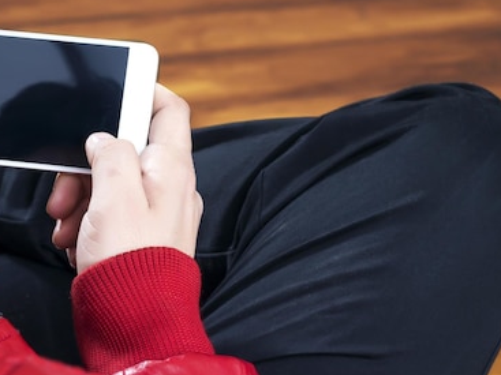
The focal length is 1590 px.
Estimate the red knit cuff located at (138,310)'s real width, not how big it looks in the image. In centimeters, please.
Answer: Approximately 6.8 centimeters.
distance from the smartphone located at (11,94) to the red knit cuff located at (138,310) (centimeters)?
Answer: Best guess: 19.7 centimeters.
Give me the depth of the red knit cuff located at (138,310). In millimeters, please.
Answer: 823 millimeters, roughly.
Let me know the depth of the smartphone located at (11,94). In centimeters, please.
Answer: I'd say 95.7 centimeters.
